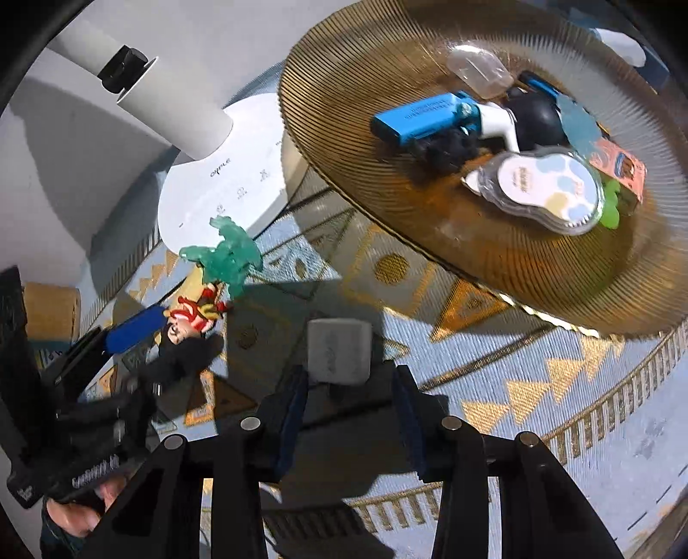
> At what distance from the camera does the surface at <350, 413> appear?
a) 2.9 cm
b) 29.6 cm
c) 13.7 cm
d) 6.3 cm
c
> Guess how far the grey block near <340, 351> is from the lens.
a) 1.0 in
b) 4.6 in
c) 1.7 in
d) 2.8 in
b
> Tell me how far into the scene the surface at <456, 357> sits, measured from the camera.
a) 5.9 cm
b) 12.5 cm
b
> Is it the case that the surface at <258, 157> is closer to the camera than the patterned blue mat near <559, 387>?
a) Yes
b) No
b
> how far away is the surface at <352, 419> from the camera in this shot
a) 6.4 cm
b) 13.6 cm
b
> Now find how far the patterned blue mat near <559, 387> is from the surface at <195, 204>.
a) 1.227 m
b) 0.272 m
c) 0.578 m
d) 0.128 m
b
